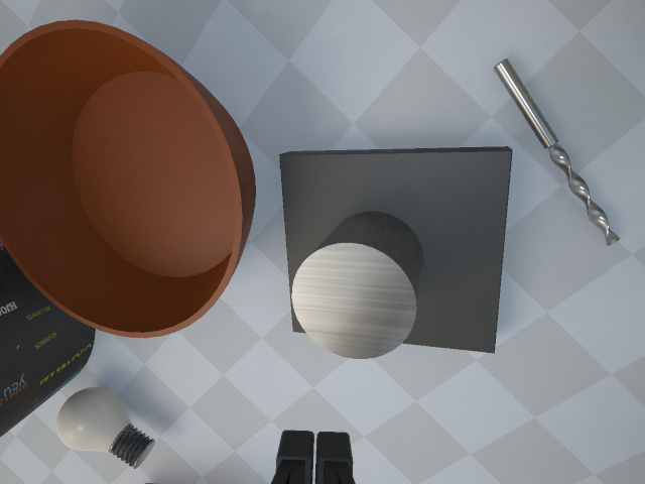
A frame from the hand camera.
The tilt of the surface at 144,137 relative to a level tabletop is 0°.
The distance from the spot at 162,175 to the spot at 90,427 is 139 mm.
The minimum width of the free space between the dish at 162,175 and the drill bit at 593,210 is 90 mm.
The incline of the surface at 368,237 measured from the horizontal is 90°.
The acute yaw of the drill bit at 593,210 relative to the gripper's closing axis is 51°.
